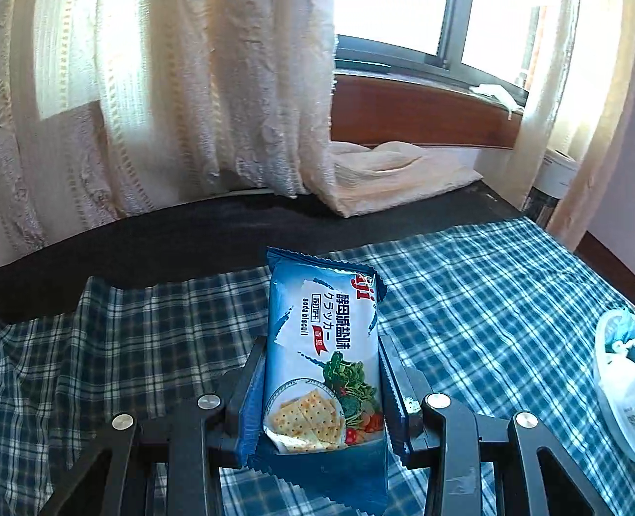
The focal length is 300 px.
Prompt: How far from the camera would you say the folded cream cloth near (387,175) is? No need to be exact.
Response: 0.39 meters

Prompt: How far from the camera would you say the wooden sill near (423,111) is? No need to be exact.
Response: 0.43 meters

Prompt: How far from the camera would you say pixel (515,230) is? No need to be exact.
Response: 0.41 meters

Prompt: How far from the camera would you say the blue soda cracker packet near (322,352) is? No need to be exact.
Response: 0.11 meters

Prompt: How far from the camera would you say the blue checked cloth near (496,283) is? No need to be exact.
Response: 0.31 meters

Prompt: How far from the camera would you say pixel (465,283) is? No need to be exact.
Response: 0.30 meters

